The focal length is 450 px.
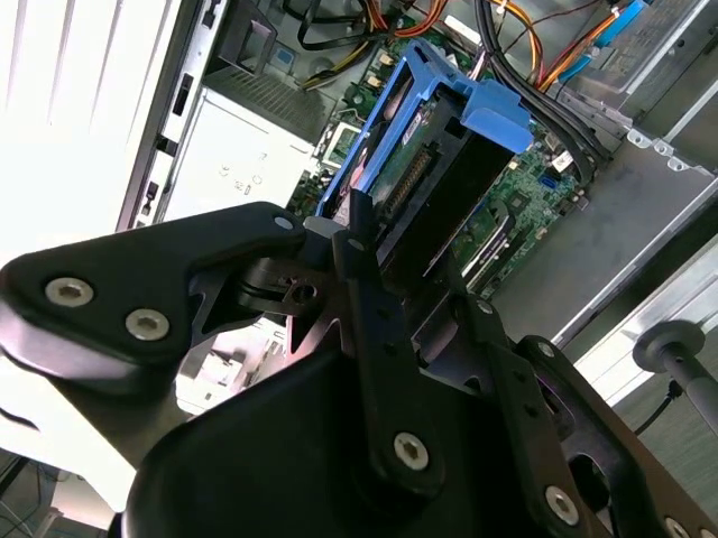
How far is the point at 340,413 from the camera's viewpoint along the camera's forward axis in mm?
73

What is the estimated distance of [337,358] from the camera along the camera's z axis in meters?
0.08

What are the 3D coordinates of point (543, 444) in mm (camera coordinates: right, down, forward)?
(33, 31, 78)

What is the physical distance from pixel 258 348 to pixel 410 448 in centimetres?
54.3

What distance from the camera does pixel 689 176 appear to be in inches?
12.15

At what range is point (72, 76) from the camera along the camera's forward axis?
1.403ft

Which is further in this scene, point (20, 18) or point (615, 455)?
point (20, 18)

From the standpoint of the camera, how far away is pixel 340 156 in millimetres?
439

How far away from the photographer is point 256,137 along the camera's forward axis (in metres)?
0.29

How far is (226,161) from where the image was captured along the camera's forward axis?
11.82 inches

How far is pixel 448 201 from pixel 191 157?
0.23 m

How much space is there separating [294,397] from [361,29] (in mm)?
379

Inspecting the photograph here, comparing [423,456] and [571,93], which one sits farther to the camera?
[571,93]

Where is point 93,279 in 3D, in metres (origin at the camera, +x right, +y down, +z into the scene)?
(-0.042, 0.002, 0.070)

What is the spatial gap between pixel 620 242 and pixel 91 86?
0.51m

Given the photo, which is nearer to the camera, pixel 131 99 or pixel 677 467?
pixel 131 99

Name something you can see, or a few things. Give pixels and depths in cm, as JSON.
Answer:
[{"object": "disk", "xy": [426, 181], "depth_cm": 13.1}]

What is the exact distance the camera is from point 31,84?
1.420ft
